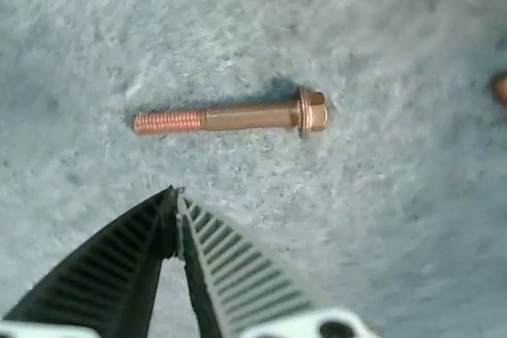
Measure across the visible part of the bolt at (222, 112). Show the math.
Physical size: about 7.5 cm
Edge pixels: (140, 112), (327, 112)
Size in the image = 327 - 140 = 187 px
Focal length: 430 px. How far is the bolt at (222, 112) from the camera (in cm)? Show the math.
Distance from the camera = focal length * physical size / size in the image = 430 * 7.5 / 187 = 17.2 cm
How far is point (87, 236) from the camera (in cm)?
19.3
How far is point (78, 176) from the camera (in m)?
0.186
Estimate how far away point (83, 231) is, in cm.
19.3
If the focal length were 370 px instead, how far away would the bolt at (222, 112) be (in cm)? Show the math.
Distance from the camera = focal length * physical size / size in the image = 370 * 7.5 / 187 = 14.8 cm
